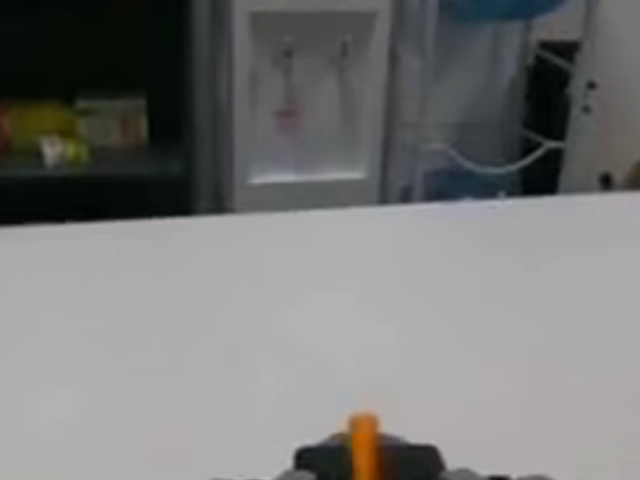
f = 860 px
camera-to-spot at pixel column 502, row 455 distance (cm) = 39.6
depth order the spot at pixel column 43, row 293 vs the spot at pixel column 508, row 431 - farther = spot at pixel column 43, row 293
deeper object, the spot at pixel column 586, row 470 vs the spot at pixel column 387, row 371 = spot at pixel column 387, row 371
the spot at pixel column 150, row 356 distance from viewpoint (cm) = 46.2
